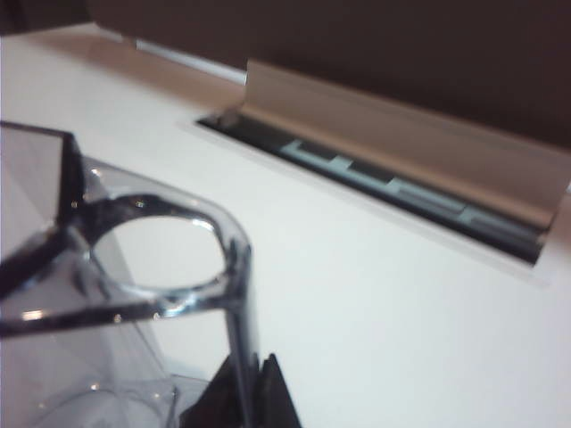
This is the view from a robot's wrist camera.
> I'm trying to figure out if the spot at pixel (21, 410) or the spot at pixel (558, 114) is closer to the camera. Which?
the spot at pixel (21, 410)
> How do the spot at pixel (299, 107) and the spot at pixel (518, 166) compare, which is closer to the camera?
the spot at pixel (518, 166)
> How far is the spot at pixel (210, 342) from where the picture was taken?
approximately 23 cm
> Report the depth value at the spot at pixel (418, 190).
approximately 38 cm
> Could you estimate how far the spot at pixel (192, 43) is from the camera?
approximately 60 cm
> dist the spot at pixel (558, 114) to the spot at pixel (299, 107)?
approximately 26 cm
